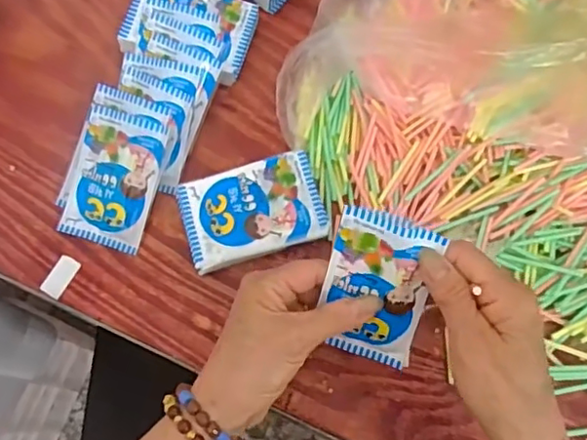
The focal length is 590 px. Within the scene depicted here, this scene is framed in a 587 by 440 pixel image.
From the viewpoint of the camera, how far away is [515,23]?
467 mm

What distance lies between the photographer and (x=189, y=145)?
482 millimetres

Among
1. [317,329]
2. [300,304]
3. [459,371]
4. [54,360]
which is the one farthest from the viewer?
[54,360]

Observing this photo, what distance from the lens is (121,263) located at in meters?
0.459

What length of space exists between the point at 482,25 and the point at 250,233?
24.9cm

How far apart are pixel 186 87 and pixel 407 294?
0.243m

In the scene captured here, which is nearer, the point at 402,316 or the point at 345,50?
the point at 402,316

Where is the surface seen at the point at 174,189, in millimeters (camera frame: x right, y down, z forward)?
(-97, -24, 475)

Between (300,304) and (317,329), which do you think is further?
(300,304)

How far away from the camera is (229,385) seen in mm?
343

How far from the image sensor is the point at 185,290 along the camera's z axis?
0.457m

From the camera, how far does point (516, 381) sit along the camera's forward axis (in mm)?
309

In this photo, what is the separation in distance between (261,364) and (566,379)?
251 mm

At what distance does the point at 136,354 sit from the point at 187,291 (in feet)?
0.656

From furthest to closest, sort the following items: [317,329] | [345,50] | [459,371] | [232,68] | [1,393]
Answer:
[1,393]
[232,68]
[345,50]
[317,329]
[459,371]

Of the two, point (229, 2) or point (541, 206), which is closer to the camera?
point (541, 206)

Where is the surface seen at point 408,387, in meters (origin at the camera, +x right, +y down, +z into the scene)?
(0.086, 0.126, 0.439)

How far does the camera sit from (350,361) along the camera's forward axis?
438 millimetres

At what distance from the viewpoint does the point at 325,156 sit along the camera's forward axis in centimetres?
48.3

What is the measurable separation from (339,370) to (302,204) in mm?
128

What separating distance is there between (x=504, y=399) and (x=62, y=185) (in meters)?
0.362

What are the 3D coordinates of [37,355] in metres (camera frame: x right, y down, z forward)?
(-0.265, 0.141, 0.600)

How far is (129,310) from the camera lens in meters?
0.448
